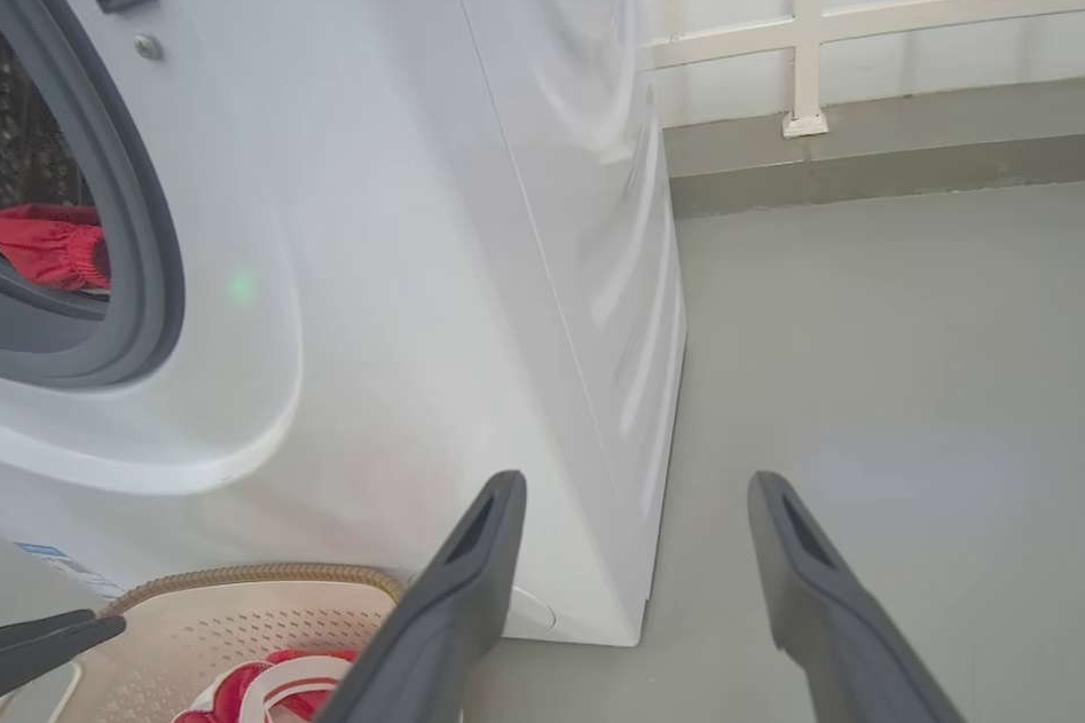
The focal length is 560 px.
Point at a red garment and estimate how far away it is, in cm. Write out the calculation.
Pixel: (46, 246)
Endpoints: (42, 205), (42, 285)
Size in the image = 285 - 205 = 80 px
Real size ~ 4.8 cm
Distance = focal length * real size / size in the image = 560 * 4.8 / 80 = 33.6 cm
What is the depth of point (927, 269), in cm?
67.0
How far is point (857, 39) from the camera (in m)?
0.830
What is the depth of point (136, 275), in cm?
23.9
